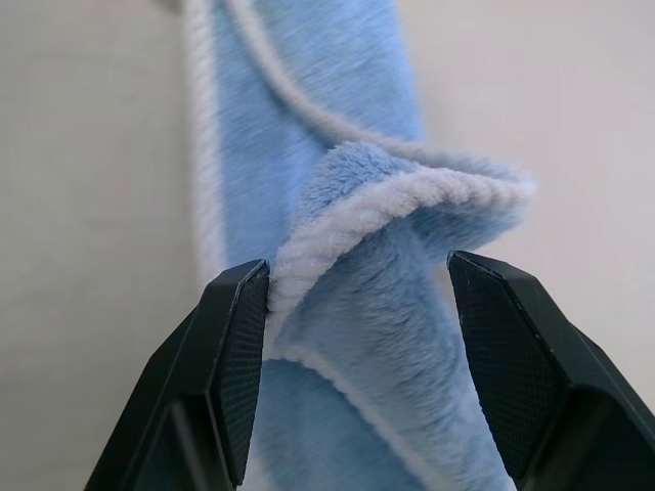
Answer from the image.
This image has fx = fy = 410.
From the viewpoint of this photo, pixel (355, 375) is 0.104 m away.
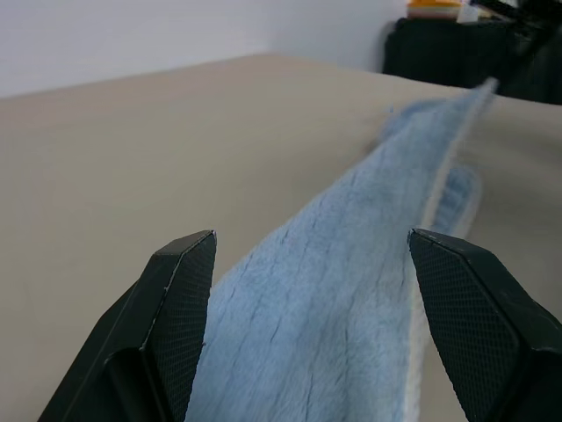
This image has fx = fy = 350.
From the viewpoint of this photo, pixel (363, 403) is 0.127 m away.
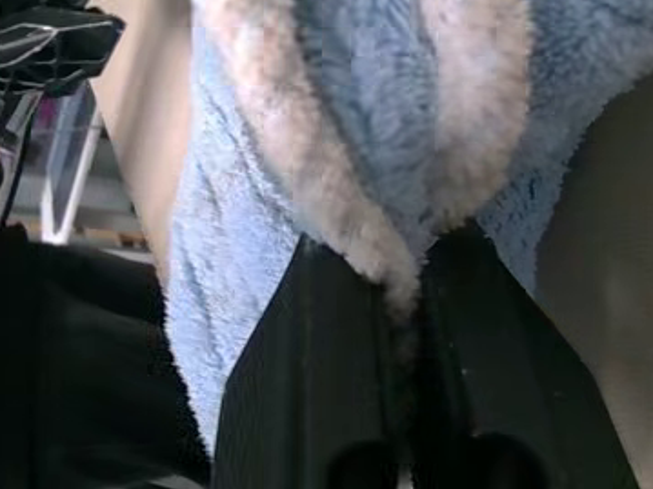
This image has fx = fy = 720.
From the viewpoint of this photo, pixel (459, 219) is 0.071 m away.
